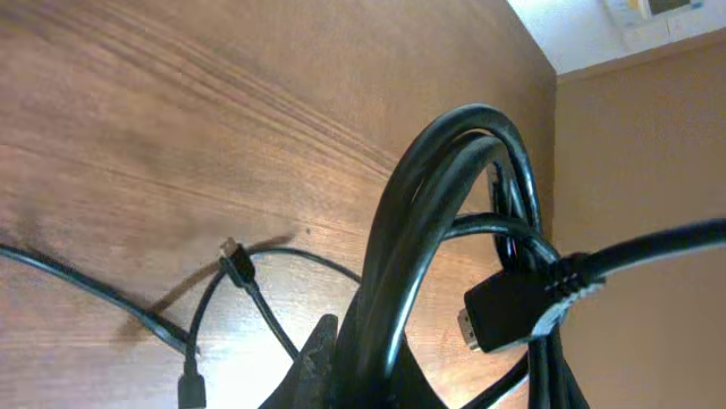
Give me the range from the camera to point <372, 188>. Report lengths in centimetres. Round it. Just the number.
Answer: 40
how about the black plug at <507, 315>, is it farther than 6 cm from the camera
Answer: yep
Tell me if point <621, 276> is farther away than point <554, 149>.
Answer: nope
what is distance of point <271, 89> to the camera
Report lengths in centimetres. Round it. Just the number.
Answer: 32
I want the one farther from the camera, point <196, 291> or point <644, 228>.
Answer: point <644, 228>
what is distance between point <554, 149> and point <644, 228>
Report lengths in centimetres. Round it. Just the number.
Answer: 25
